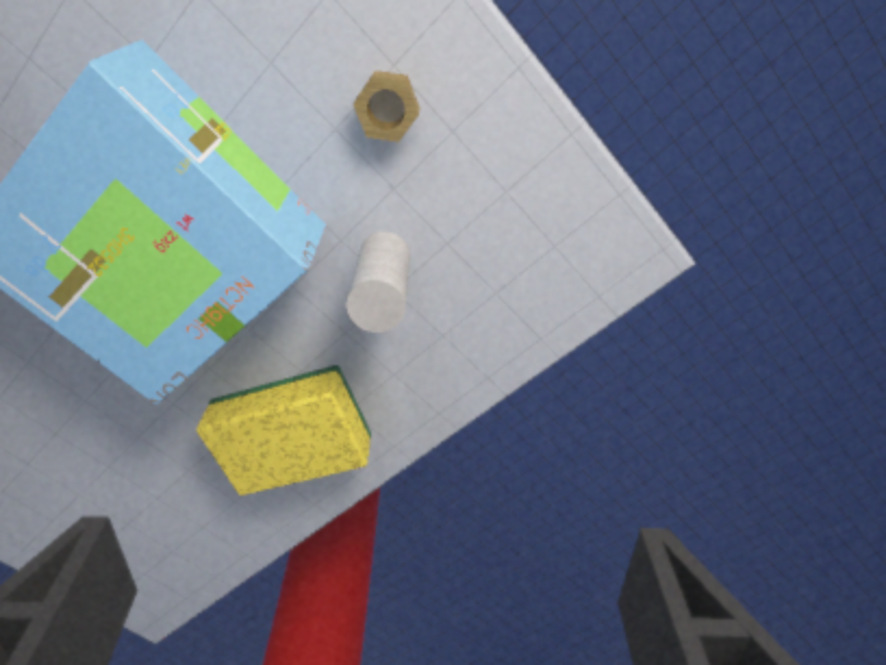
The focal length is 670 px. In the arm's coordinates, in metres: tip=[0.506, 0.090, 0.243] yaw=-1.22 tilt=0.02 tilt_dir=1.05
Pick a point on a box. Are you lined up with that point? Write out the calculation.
Box: at (142, 224)
Spot straight below the gripper: (422, 116)
Error right in the image ≈ -0.120 m
Error up in the image ≈ -0.033 m
Image right, in the arm's axes = (cos(yaw), sin(yaw)) = (cos(-1.22), sin(-1.22)) = (0.344, -0.939)
Image up, in the arm's axes = (-sin(yaw), cos(yaw)) = (0.939, 0.344)
Move = error right × image right + error up × image up = -0.120 × (0.344, -0.939) + (-0.033) × (0.939, 0.344) = (-0.072, 0.101) m
Target = tip + move = (0.506, 0.090) + (-0.072, 0.101) = (0.434, 0.191) m
Distance to move = √((-0.072)² + 0.101²) = 0.124 m
Lined up (within 0.02 m)? 0.124 ≥ 0.02, so no
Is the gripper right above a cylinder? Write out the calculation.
Cylinder: at (381, 283)
Spot straight below the gripper: (422, 116)
Error right in the image ≈ -0.017 m
Error up in the image ≈ -0.057 m
Image right, in the arm's axes = (cos(yaw), sin(yaw)) = (cos(-1.22), sin(-1.22)) = (0.344, -0.939)
Image up, in the arm's axes = (-sin(yaw), cos(yaw)) = (0.939, 0.344)
Move = error right × image right + error up × image up = -0.017 × (0.344, -0.939) + (-0.057) × (0.939, 0.344) = (-0.059, -0.004) m
Target = tip + move = (0.506, 0.090) + (-0.059, -0.004) = (0.447, 0.086) m
Distance to move = √((-0.059)² + (-0.004)²) = 0.059 m
Lined up (within 0.02 m)? 0.059 ≥ 0.02, so no
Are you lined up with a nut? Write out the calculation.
Nut: at (376, 124)
Spot straight below the gripper: (422, 116)
Error right in the image ≈ -0.021 m
Error up in the image ≈ -0.001 m
Image right, in the arm's axes = (cos(yaw), sin(yaw)) = (cos(-1.22), sin(-1.22)) = (0.344, -0.939)
Image up, in the arm's axes = (-sin(yaw), cos(yaw)) = (0.939, 0.344)
Move = error right × image right + error up × image up = -0.021 × (0.344, -0.939) + (-0.001) × (0.939, 0.344) = (-0.008, 0.019) m
Target = tip + move = (0.506, 0.090) + (-0.008, 0.019) = (0.498, 0.109) m
Distance to move = √((-0.008)² + 0.019²) = 0.021 m
Lined up (within 0.02 m)? 0.021 ≥ 0.02, so no
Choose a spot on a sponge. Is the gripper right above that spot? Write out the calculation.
Sponge: at (287, 431)
Spot straight below the gripper: (422, 116)
Error right in the image ≈ -0.074 m
Error up in the image ≈ -0.165 m
Image right, in the arm's axes = (cos(yaw), sin(yaw)) = (cos(-1.22), sin(-1.22)) = (0.344, -0.939)
Image up, in the arm's axes = (-sin(yaw), cos(yaw)) = (0.939, 0.344)
Move = error right × image right + error up × image up = -0.074 × (0.344, -0.939) + (-0.165) × (0.939, 0.344) = (-0.180, 0.013) m
Target = tip + move = (0.506, 0.090) + (-0.180, 0.013) = (0.326, 0.103) m
Distance to move = √((-0.180)² + 0.013²) = 0.180 m
Lined up (within 0.02 m)? 0.180 ≥ 0.02, so no
